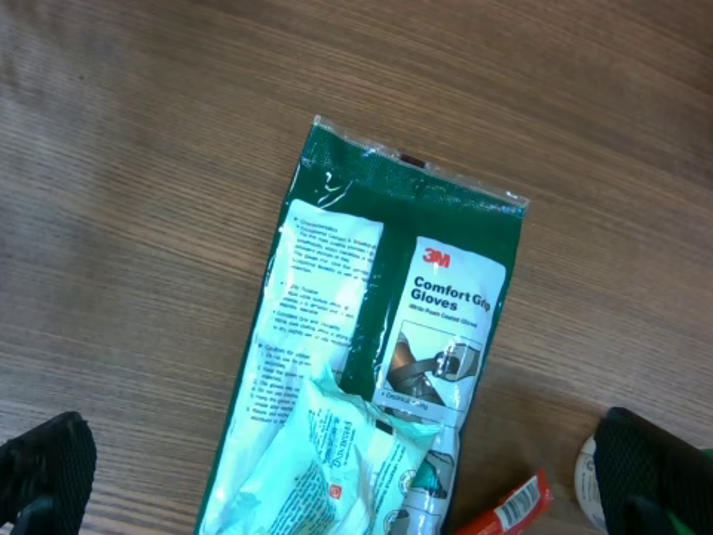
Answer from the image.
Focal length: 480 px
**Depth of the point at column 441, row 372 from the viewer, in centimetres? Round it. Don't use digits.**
twenty-six centimetres

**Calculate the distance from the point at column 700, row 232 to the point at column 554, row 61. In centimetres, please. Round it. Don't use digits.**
fifteen centimetres

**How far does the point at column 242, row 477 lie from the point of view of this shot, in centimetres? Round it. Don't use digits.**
twenty-three centimetres

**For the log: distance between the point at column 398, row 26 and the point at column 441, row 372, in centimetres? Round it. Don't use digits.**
twenty centimetres

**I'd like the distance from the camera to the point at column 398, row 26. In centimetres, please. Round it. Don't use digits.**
twenty-nine centimetres

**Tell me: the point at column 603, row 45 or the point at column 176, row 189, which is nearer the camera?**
the point at column 176, row 189

